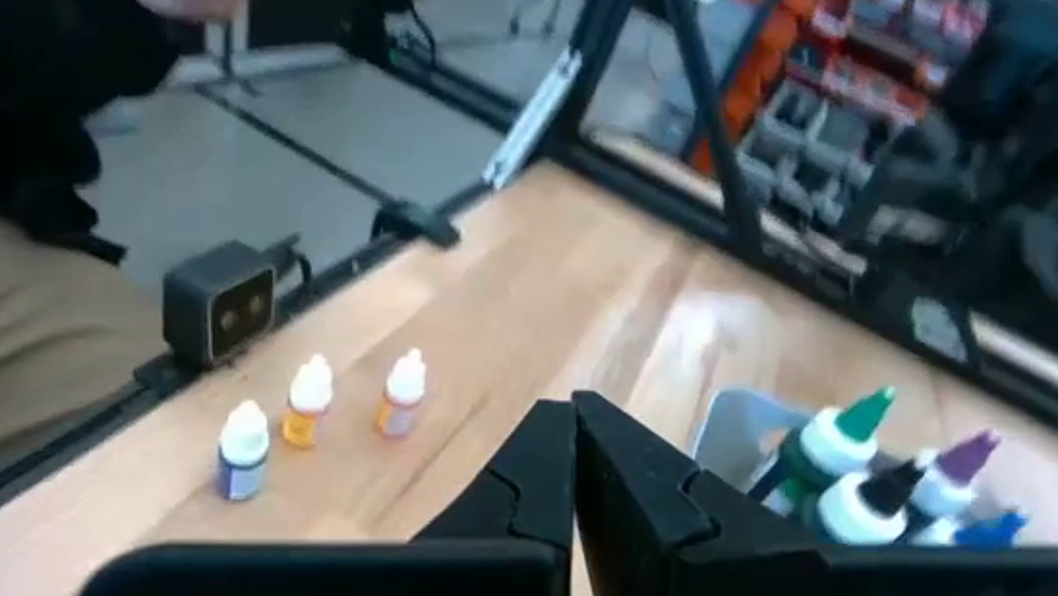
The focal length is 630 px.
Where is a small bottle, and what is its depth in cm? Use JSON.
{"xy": [405, 382], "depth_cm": 29.5}
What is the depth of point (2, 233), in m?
0.55
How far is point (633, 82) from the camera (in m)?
3.29
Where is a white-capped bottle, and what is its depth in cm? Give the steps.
Position in the image: (246, 430)
Endpoints: (218, 449), (267, 452)
Size in pixels = sqrt((267 - 218)^2 + (452 - 449)^2) = 49 px
Real size ≈ 1.8 cm
Distance = focal length * real size / size in pixels = 630 * 1.8 / 49 = 23.1 cm
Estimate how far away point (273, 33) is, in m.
2.55
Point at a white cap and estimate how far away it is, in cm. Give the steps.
Position in the image: (310, 393)
Endpoints: (310, 358), (310, 411)
Size in pixels = 411 - 358 = 53 px
Real size ≈ 2.3 cm
Distance = focal length * real size / size in pixels = 630 * 2.3 / 53 = 27.3 cm
